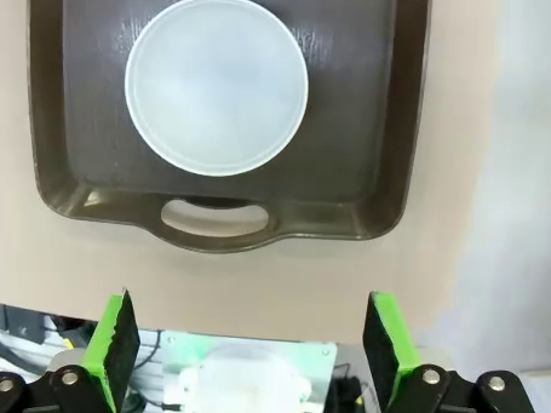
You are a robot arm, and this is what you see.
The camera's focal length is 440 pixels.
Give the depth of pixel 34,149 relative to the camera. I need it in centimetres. From where the picture was taken, pixel 34,149 is about 29.9 cm away.
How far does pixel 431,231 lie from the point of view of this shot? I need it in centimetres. From where the picture was taken, pixel 431,231 is about 36.0 cm away.
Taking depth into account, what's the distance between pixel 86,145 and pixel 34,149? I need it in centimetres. The actual distance between pixel 86,145 and pixel 34,149 is close to 4.4 cm.
